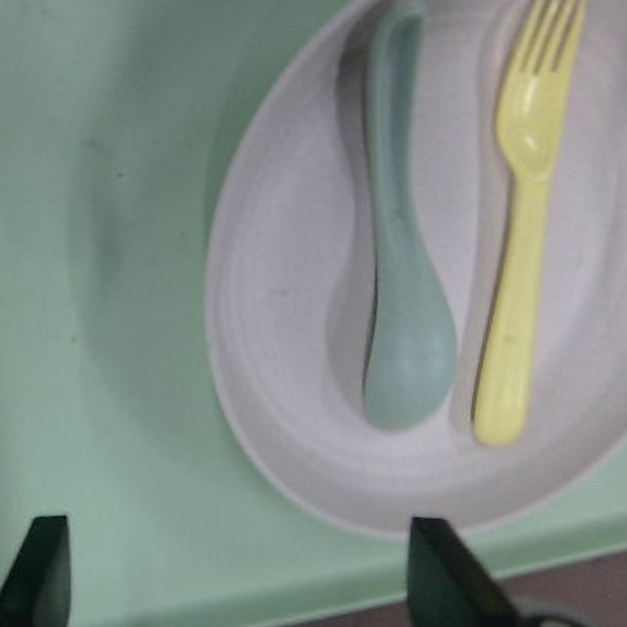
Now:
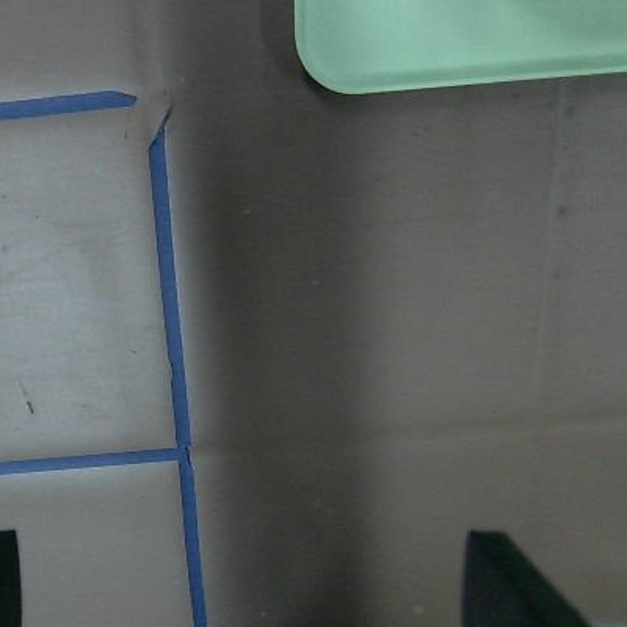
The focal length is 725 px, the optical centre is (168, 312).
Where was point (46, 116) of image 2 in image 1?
out of view
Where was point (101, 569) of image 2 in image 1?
out of view
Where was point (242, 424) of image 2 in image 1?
out of view
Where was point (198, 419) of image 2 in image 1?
out of view
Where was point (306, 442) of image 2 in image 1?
out of view
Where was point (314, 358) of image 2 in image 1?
out of view
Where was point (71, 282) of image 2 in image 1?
out of view
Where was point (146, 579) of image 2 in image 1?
out of view
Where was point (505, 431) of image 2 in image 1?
out of view
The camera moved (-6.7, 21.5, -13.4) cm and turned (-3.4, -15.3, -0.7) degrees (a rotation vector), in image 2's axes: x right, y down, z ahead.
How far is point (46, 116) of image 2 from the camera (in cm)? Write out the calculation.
Same point in image 1: out of view, so can't triangulate
Depth ≈ 43.6 cm
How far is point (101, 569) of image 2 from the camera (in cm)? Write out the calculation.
Same point in image 1: out of view, so can't triangulate
Depth ≈ 53.7 cm
